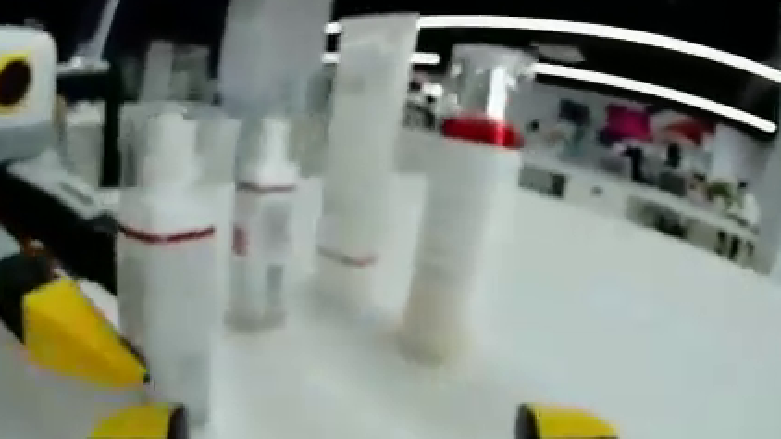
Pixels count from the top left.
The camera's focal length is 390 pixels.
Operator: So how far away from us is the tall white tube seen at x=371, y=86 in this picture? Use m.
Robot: 0.214
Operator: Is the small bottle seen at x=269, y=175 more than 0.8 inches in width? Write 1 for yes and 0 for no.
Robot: 1
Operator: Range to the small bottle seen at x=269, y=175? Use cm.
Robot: 19.1
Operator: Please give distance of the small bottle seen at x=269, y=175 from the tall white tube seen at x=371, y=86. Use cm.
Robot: 7.9
